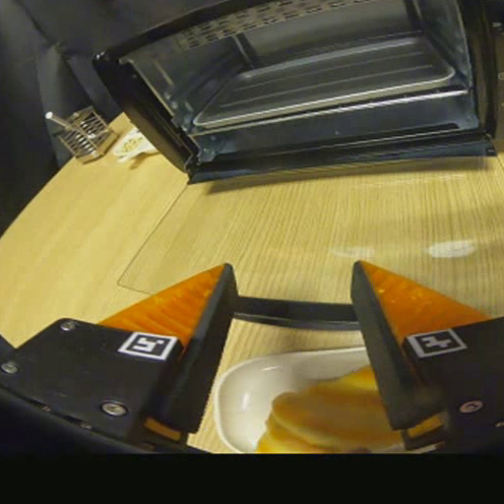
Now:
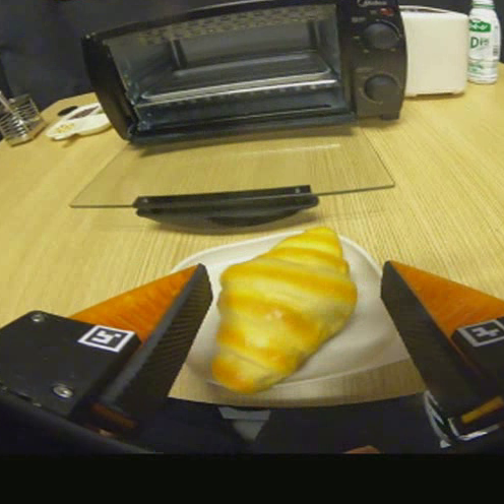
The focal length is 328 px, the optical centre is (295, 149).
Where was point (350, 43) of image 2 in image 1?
[486, 33]
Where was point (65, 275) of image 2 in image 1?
hidden
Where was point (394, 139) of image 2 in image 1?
out of view
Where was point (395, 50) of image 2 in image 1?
out of view
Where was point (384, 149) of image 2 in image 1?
out of view
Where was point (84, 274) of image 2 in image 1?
hidden
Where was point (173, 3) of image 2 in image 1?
out of view
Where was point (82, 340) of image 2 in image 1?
on the gripper
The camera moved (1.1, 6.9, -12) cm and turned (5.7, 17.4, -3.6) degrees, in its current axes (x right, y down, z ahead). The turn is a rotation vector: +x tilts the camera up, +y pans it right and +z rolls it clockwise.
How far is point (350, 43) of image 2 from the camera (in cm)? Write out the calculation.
Match in image 1: (486, 33)
Lens distortion: too large to triangulate
Estimated depth ≈ 33.6 cm
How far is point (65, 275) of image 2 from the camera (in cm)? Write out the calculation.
Match in image 1: hidden, so can't triangulate
Estimated depth ≈ 22.6 cm
